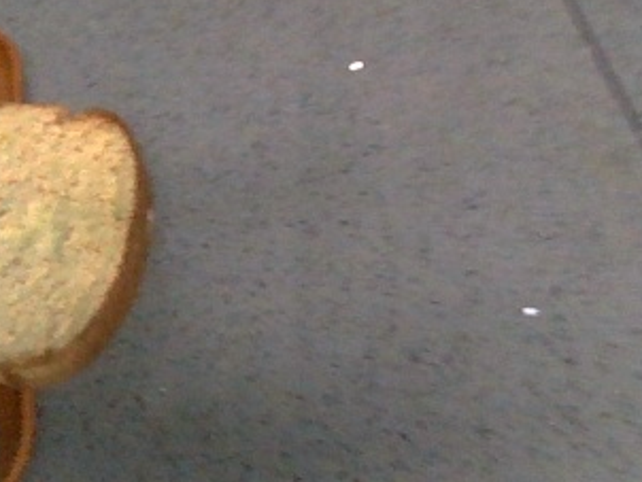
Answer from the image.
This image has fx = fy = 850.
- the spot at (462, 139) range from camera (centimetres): 35.0
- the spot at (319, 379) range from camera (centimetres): 29.5
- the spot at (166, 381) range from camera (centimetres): 29.4
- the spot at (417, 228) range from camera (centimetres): 32.7
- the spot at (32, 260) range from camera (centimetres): 27.9
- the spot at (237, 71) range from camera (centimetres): 36.7
